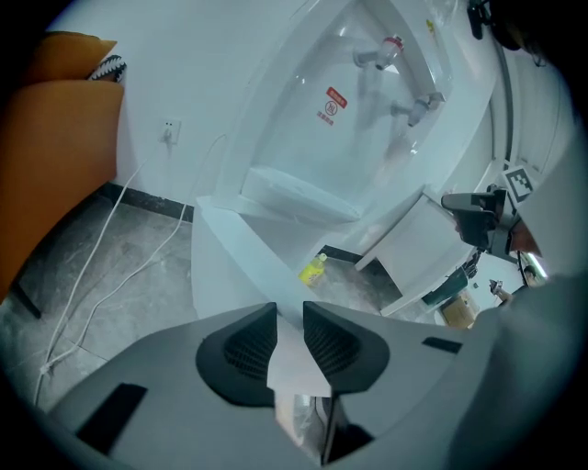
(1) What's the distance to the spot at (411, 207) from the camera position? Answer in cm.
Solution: 82.8
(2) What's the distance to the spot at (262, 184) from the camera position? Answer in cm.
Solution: 15.0
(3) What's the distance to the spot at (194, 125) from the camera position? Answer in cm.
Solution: 35.8
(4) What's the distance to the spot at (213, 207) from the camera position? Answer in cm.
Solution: 16.0
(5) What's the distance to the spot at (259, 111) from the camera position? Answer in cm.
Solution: 10.5
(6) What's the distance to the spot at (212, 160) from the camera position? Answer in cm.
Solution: 46.2
